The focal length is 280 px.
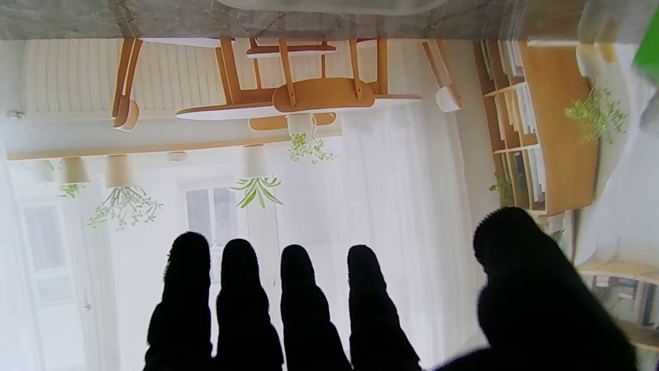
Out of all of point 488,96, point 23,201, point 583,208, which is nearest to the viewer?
point 23,201

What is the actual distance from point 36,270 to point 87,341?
0.423 feet

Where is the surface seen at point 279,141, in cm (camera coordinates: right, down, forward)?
(-7.3, -7.8, 47.3)

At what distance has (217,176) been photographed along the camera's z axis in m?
0.459

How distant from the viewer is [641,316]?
686 mm

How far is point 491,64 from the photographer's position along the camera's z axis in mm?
553

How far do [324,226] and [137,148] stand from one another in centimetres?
31.8

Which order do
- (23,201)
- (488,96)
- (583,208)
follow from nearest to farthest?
(23,201)
(488,96)
(583,208)

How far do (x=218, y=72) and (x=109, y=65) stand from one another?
0.155 meters

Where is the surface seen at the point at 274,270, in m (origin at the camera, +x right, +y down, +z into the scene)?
(-0.078, 0.133, 0.451)

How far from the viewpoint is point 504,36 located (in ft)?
1.773

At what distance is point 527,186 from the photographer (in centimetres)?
53.9

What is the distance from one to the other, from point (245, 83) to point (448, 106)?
1.219 ft

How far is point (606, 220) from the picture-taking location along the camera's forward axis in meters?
0.621

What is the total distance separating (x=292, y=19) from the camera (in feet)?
1.312

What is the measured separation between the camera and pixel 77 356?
1.361 ft

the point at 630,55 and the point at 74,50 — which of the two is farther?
the point at 630,55

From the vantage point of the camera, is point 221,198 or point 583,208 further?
point 583,208

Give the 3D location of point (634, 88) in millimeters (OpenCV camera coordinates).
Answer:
(716, -226, 629)

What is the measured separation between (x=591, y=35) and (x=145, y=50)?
837 mm

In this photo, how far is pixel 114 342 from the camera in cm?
42.4

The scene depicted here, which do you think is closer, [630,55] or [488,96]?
[488,96]

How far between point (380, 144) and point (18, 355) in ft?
2.097
